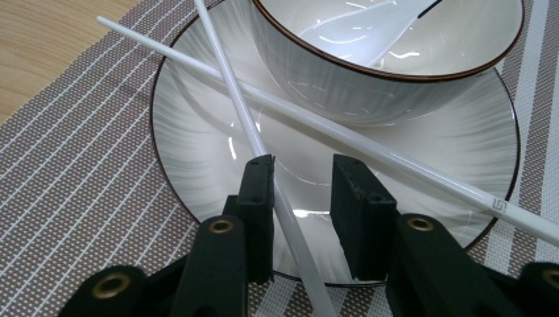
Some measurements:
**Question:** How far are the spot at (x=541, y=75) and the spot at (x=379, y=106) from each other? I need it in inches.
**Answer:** 6.9 inches

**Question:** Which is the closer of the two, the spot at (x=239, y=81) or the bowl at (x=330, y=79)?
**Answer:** the bowl at (x=330, y=79)

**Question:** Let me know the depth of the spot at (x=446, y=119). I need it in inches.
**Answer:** 6.5 inches

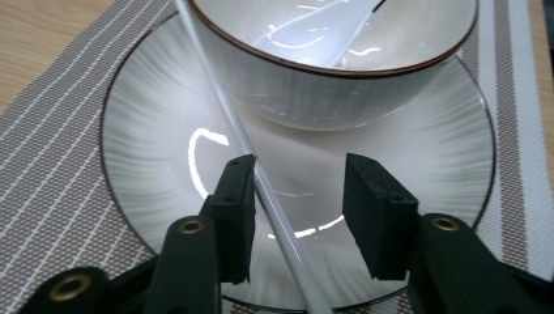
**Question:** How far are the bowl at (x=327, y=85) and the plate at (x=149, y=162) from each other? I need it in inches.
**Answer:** 3.6 inches

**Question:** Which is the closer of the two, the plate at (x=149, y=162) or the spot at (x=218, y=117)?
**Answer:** the plate at (x=149, y=162)

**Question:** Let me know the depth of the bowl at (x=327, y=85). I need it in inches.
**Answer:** 3.5 inches

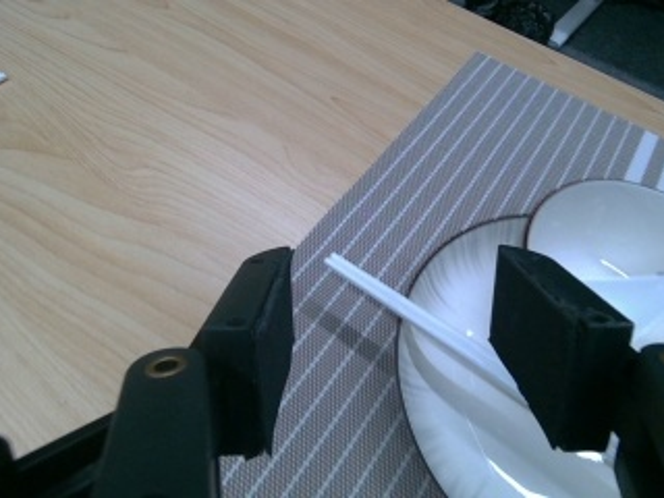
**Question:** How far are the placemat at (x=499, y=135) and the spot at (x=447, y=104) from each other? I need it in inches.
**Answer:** 1.9 inches

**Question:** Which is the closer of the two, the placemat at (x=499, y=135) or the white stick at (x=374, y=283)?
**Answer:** the white stick

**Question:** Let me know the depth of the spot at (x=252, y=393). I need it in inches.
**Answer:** 2.8 inches

